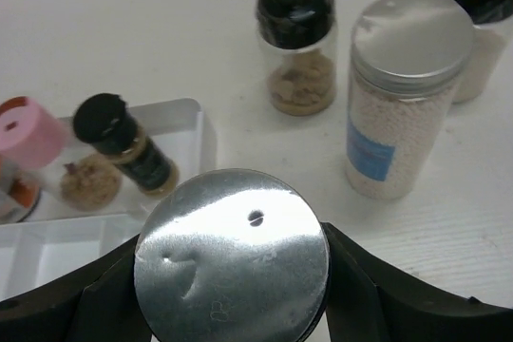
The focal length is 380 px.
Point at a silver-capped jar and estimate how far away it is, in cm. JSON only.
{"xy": [413, 36], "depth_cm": 18.0}
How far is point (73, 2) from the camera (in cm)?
50.7
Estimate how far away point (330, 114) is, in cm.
34.7
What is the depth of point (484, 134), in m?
0.309
